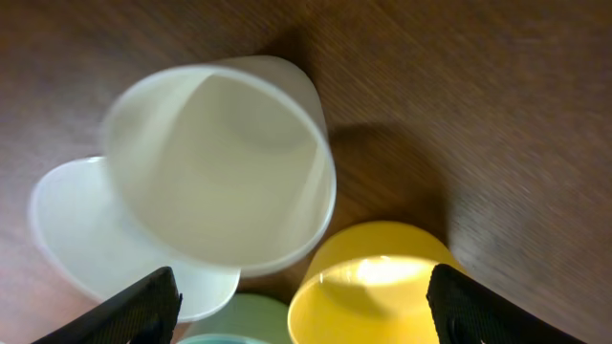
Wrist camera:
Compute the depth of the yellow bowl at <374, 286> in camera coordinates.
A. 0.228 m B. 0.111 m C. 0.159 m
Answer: A. 0.228 m
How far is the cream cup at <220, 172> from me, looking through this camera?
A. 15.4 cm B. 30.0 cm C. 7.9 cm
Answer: A. 15.4 cm
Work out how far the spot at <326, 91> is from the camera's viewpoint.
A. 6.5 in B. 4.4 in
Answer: A. 6.5 in
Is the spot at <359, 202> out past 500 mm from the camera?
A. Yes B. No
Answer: B. No
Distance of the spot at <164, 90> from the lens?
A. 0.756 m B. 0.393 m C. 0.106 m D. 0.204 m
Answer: C. 0.106 m
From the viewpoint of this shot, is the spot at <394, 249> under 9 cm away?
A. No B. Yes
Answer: A. No
